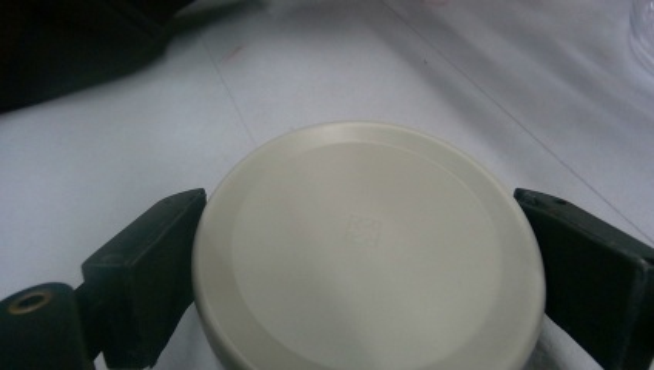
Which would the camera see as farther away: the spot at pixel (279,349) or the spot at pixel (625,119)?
The spot at pixel (625,119)
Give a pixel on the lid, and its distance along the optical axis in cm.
(370,247), 7.2 cm
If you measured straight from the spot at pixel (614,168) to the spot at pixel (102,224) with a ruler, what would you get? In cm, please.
Roughly 17.7 cm
